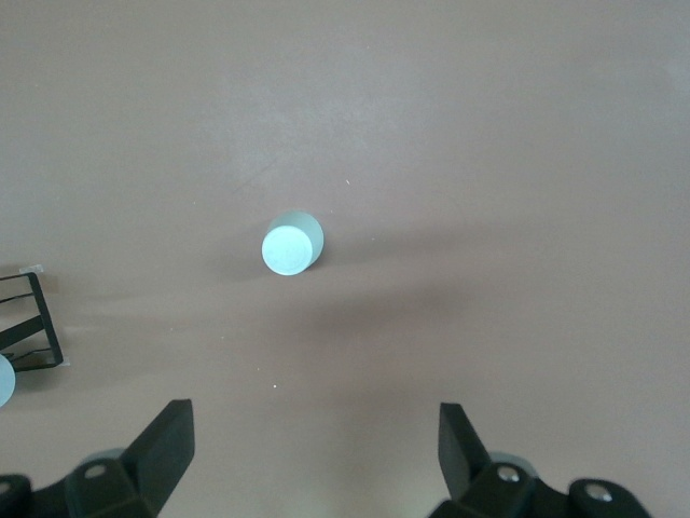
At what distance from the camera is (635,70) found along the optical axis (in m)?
0.51

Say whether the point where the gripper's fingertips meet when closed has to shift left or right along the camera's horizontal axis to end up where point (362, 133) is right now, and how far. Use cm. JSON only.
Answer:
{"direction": "right", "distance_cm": 2.9}

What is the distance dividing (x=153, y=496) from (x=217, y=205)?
0.45 meters

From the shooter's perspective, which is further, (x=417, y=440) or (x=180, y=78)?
(x=417, y=440)

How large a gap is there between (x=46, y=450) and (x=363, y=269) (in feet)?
1.75

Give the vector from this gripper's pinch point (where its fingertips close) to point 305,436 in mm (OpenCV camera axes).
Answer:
(-50, 195, 438)

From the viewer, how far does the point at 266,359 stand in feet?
1.90

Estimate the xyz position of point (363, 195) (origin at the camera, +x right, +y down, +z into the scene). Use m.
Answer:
(0.021, -0.083, 0.533)

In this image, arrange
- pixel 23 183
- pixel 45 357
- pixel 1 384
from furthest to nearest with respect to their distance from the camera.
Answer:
pixel 45 357
pixel 23 183
pixel 1 384

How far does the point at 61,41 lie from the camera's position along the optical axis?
1.609 ft

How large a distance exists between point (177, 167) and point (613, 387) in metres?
0.67

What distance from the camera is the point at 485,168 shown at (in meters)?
0.53

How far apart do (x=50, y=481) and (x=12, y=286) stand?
300mm

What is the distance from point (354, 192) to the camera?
0.53 metres

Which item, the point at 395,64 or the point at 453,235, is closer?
the point at 395,64

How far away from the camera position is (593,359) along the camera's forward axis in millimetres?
583

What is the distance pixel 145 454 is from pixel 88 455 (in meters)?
0.63

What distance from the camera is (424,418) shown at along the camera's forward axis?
0.60 metres

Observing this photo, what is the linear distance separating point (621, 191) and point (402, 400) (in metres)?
0.40

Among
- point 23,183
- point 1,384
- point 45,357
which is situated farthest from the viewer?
point 45,357

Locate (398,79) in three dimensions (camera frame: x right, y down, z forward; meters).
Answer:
(0.061, -0.220, 0.505)

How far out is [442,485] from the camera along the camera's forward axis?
622mm

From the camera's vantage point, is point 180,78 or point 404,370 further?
point 404,370

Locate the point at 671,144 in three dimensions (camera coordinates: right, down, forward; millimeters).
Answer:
(410, -148, 524)

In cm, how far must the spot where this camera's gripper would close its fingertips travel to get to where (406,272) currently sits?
40.3

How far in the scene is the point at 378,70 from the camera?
50.2 cm

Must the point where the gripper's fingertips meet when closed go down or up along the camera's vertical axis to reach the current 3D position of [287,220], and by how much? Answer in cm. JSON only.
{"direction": "up", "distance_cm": 10.7}
